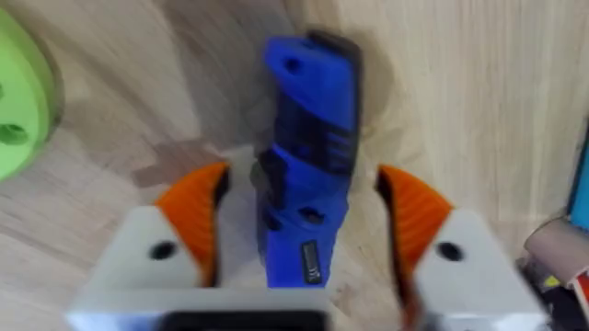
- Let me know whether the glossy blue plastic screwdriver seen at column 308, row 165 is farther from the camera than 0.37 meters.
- No.
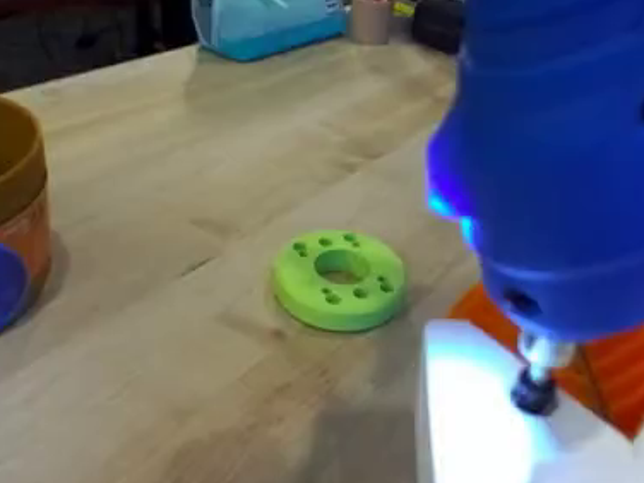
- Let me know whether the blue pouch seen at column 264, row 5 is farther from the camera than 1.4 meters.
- No.
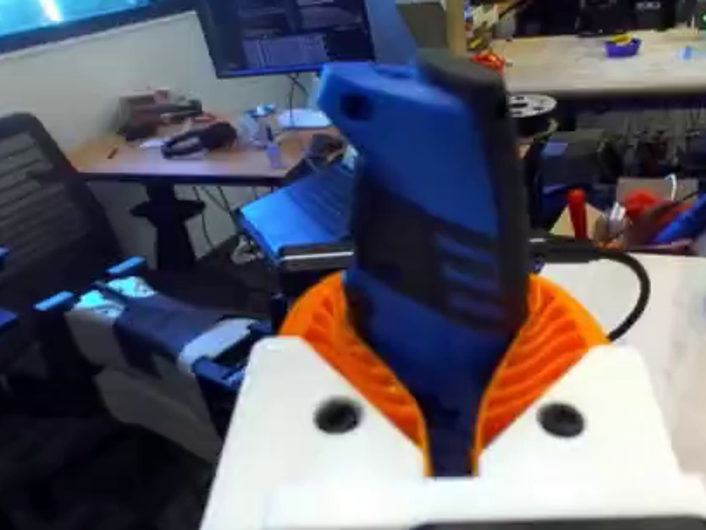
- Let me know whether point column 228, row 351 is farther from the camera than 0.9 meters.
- No.
